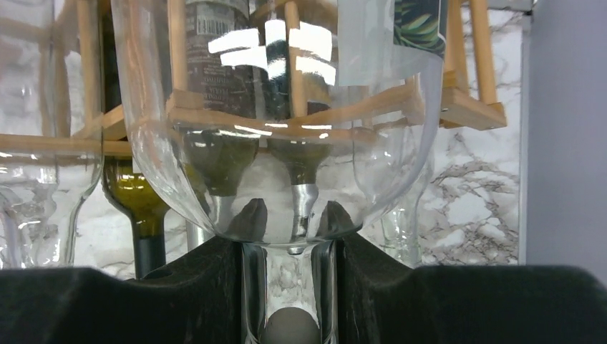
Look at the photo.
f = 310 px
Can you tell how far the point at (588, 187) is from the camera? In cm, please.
Looks like 35.8cm.
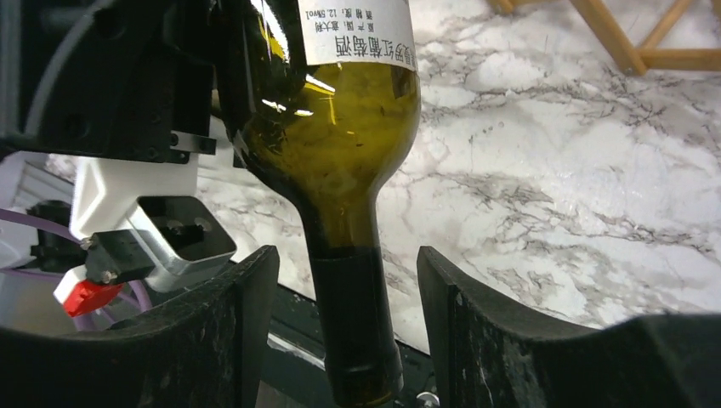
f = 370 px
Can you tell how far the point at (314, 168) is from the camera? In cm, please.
Looks like 12.0cm.
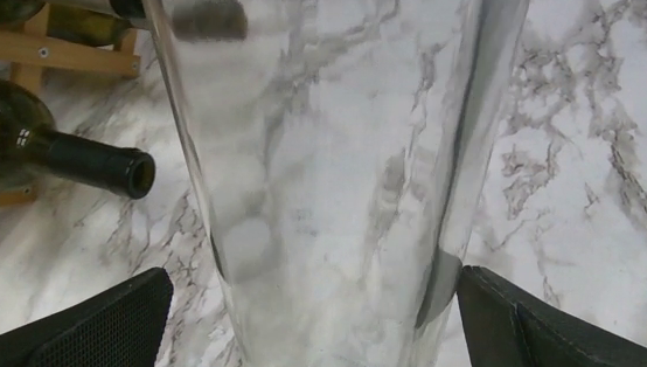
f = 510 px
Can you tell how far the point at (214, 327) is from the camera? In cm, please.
Looks like 33.1cm.
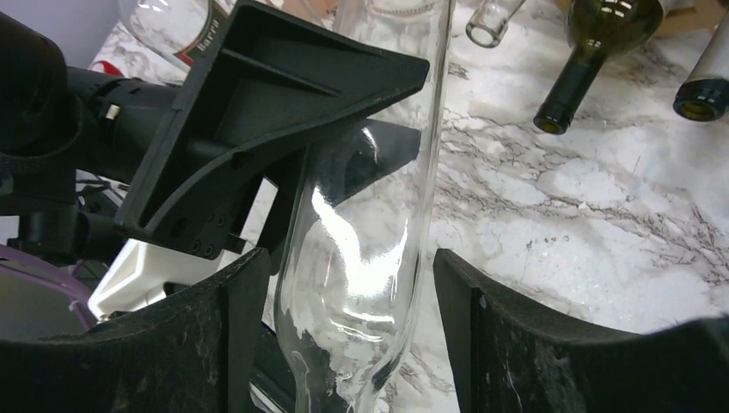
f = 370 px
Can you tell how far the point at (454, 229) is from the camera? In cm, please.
Looks like 41.0cm.
